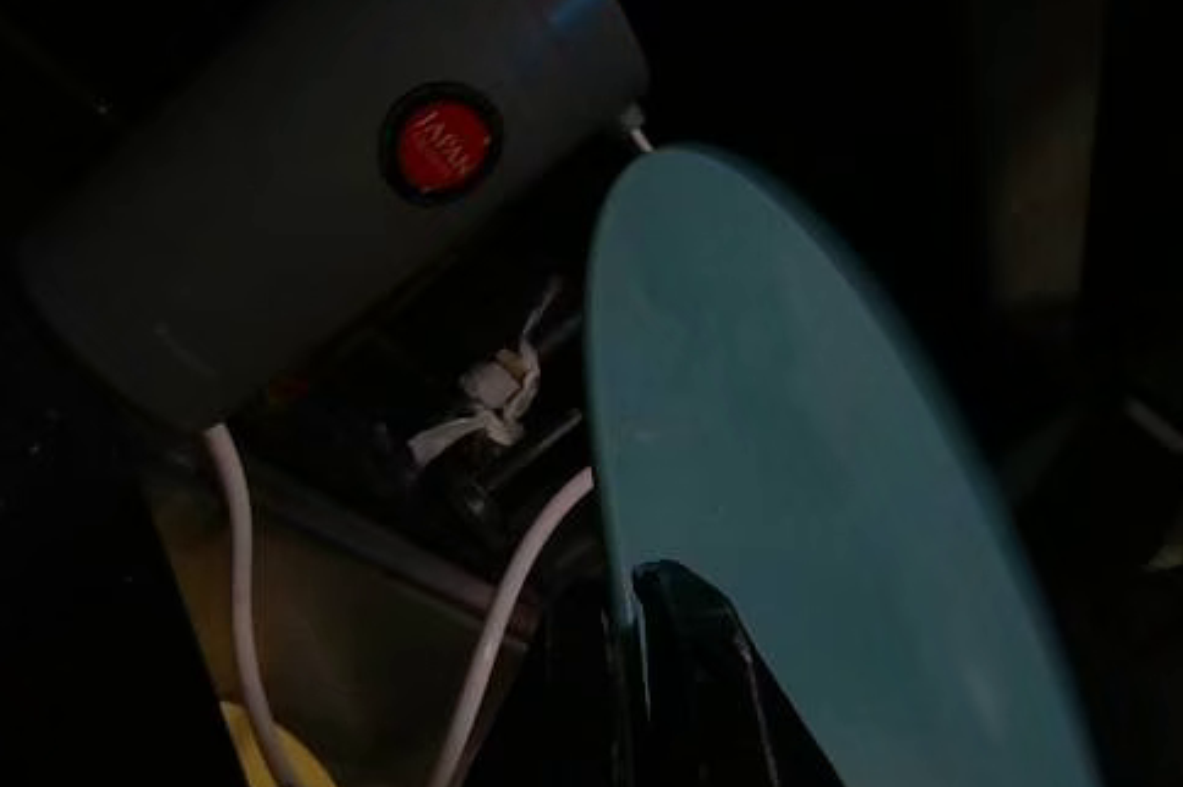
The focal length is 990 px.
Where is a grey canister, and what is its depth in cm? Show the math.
Location: (336, 164)
Opposite edges: (232, 41), (441, 258)
Size in the image = sqrt((441 - 232)^2 + (258 - 41)^2) = 301 px
True size: about 11.1 cm
Depth = focal length * true size / size in the image = 990 * 11.1 / 301 = 36.5 cm
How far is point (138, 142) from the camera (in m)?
0.366
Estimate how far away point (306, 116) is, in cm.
35.0
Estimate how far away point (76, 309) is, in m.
0.360
